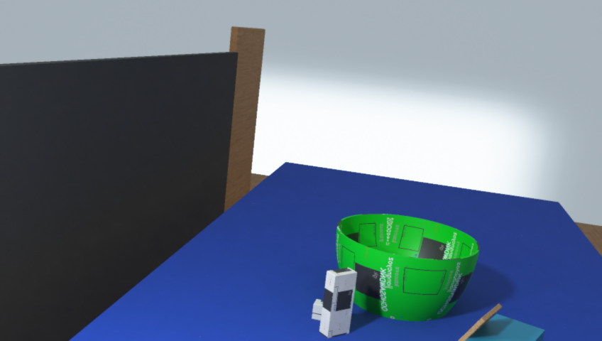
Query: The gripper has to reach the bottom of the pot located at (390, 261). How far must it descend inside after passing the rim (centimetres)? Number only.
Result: 11
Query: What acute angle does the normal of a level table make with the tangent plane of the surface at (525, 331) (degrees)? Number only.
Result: 90
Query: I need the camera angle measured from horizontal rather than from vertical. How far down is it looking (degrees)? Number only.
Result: 12
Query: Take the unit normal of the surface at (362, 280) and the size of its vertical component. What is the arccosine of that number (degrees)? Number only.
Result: 75
